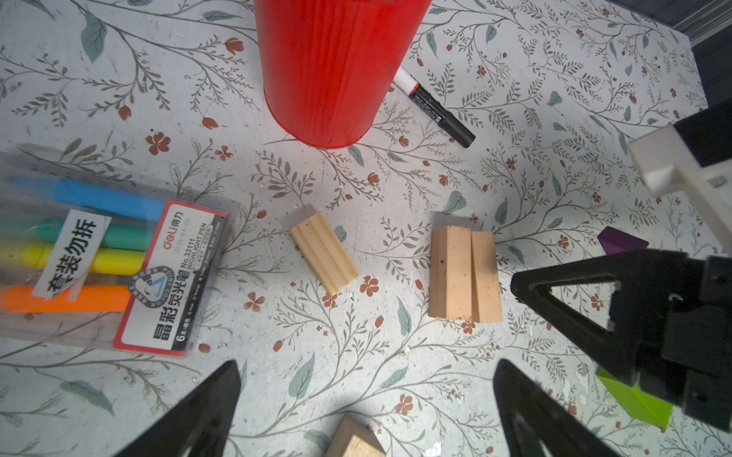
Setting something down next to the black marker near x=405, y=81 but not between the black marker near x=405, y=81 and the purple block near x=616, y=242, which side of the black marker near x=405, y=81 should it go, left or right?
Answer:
left
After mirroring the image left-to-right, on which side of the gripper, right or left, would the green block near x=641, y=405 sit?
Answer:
left
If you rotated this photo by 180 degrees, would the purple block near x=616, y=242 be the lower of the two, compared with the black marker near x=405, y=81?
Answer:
no
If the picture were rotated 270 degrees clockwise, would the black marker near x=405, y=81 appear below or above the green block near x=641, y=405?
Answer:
below
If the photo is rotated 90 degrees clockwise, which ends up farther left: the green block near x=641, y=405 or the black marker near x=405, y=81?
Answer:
the green block
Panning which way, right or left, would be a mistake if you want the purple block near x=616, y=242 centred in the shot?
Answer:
left
